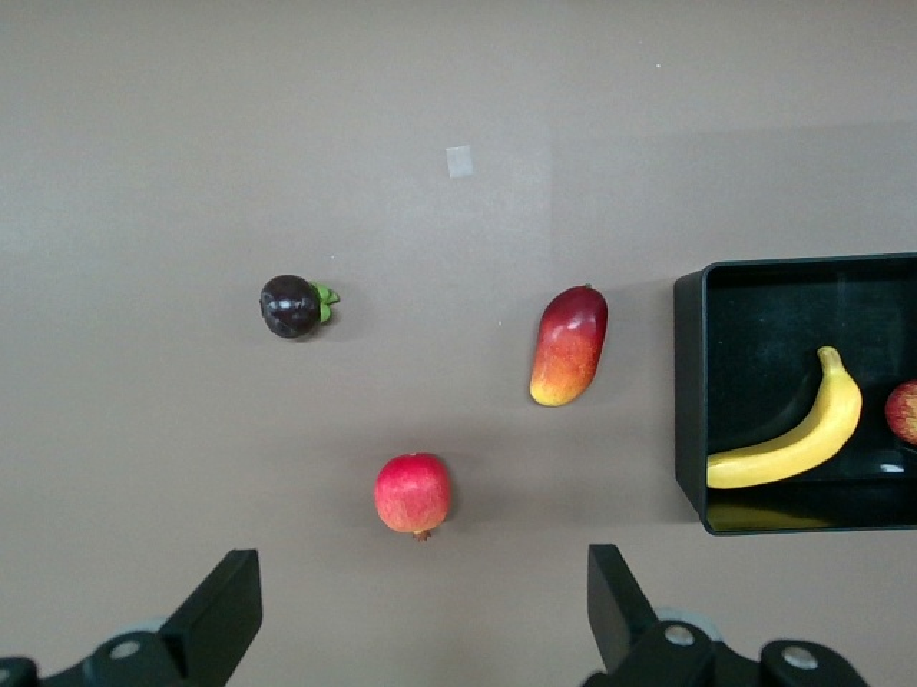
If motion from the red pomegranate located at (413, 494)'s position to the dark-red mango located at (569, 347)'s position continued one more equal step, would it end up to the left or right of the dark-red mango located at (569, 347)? right
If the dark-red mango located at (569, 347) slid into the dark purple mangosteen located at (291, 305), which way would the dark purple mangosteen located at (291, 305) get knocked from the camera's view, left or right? left
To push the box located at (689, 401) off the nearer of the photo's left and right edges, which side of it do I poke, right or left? left
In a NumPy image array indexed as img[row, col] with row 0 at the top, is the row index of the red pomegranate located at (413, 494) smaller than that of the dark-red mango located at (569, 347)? no
